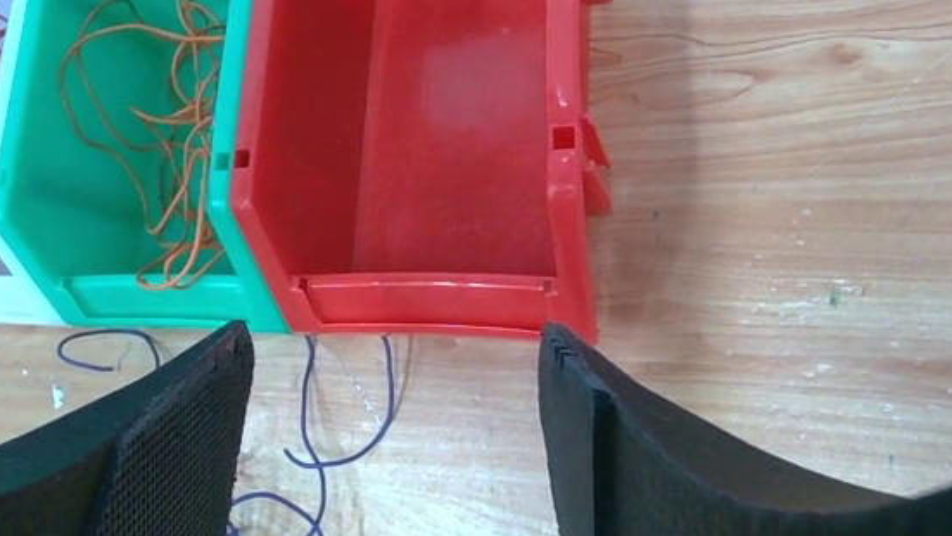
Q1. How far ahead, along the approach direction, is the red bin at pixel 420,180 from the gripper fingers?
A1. 14.6 centimeters or so.

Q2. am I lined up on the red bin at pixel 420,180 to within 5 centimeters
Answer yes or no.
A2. no

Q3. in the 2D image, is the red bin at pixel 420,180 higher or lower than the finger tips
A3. In the 2D image, the red bin at pixel 420,180 appears higher than the finger tips.

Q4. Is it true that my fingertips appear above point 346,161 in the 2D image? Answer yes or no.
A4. No.

